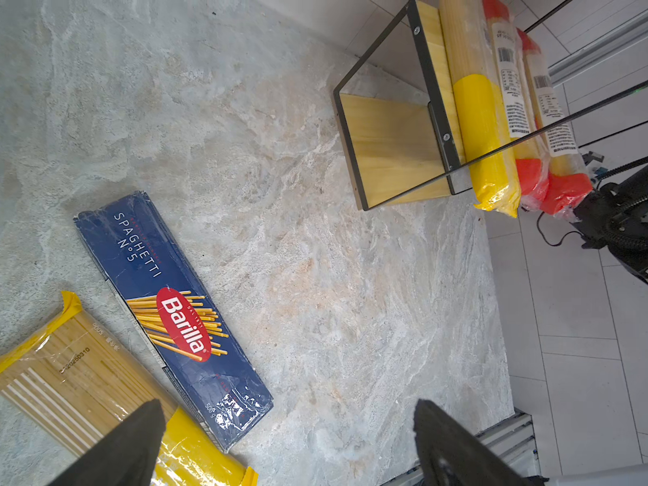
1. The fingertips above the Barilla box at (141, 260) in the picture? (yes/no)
No.
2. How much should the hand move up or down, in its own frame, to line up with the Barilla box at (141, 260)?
Move 4.3 cm down.
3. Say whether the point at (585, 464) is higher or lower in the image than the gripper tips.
The point at (585, 464) is lower in the image.
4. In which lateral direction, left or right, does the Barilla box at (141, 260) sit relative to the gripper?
That's left.
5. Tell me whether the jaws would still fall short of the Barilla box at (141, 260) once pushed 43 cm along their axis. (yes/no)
no
